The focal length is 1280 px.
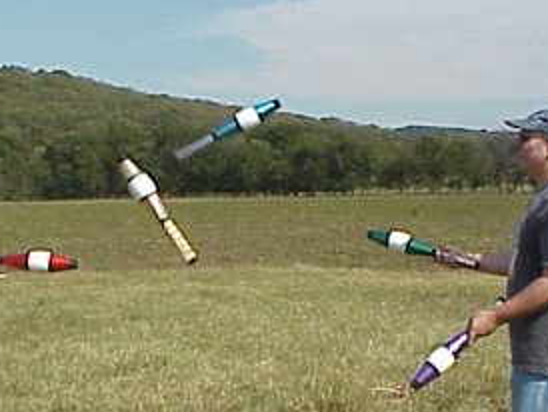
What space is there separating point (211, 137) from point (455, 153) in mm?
21542

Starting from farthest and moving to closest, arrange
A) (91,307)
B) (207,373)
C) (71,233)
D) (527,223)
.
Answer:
(71,233)
(91,307)
(207,373)
(527,223)

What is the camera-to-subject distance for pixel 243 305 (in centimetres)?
1927

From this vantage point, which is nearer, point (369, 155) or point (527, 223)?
point (527, 223)

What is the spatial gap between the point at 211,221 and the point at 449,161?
3297cm

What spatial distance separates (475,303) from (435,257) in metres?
13.4

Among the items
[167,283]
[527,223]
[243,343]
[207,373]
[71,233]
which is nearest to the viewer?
[527,223]

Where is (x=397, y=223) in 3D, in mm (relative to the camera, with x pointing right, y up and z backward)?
(5698, -797, -59891)

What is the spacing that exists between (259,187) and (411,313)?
19.5 ft

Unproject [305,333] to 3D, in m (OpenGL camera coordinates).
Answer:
(0.36, -1.48, -14.86)

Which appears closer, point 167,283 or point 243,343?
point 243,343

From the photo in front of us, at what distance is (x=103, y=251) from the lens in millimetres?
41337

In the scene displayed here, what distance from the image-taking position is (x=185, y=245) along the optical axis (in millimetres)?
6603

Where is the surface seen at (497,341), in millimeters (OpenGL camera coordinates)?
(2376, -1445, -13813)

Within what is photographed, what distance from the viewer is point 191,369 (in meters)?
12.2

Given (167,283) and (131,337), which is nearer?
(131,337)

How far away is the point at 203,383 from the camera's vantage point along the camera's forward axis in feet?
37.0

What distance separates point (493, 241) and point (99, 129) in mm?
31547

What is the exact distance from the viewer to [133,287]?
23.2 m

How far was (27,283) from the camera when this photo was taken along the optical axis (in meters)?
24.9

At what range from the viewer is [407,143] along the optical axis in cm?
2826

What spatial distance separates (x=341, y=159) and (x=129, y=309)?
3.93m

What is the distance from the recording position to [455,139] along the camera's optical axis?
27464 millimetres
